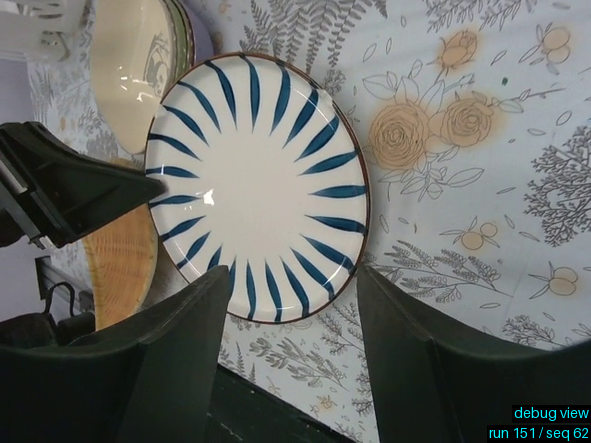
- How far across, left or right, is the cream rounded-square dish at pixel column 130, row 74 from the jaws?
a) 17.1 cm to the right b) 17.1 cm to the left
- b
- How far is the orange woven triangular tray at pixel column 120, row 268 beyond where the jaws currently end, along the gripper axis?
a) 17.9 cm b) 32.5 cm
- a
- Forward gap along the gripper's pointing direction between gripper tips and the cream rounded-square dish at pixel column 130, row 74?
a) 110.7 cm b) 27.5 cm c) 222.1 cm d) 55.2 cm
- b
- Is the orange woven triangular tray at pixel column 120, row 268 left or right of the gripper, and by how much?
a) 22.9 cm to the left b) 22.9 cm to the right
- a
